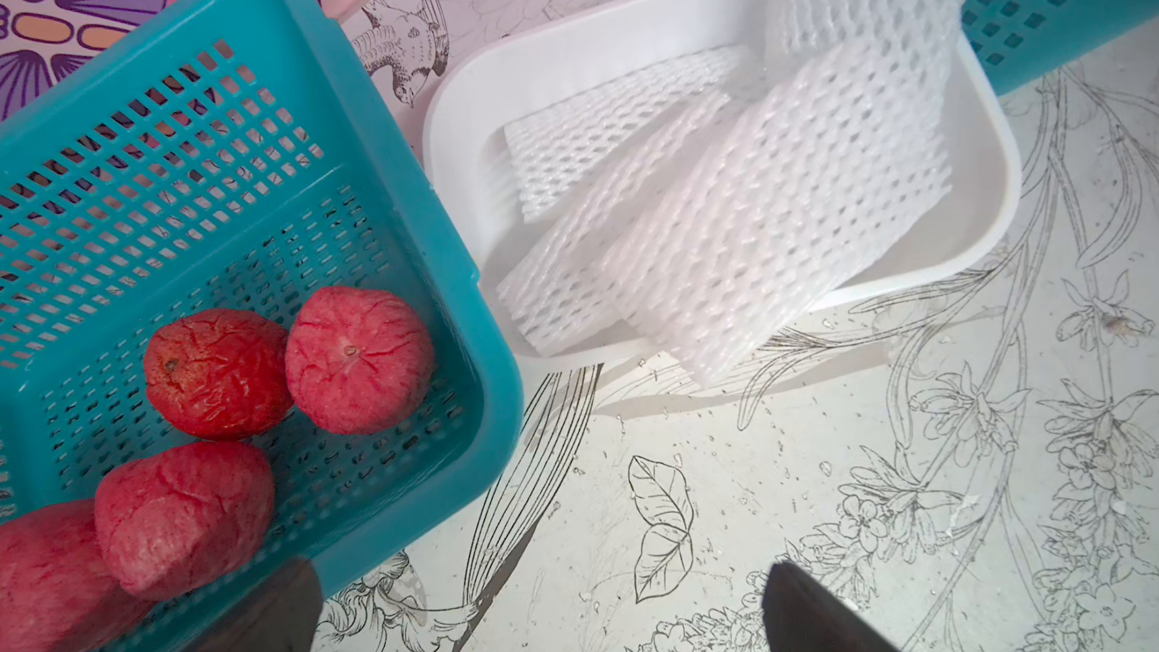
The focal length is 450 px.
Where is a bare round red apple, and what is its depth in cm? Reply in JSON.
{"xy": [184, 504], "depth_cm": 20.7}
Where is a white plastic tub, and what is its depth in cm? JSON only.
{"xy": [693, 15], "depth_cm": 23.2}
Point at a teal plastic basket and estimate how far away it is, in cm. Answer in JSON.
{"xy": [211, 175], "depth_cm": 27.2}
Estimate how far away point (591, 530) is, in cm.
23.7
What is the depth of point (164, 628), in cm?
25.6
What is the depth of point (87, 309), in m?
0.294
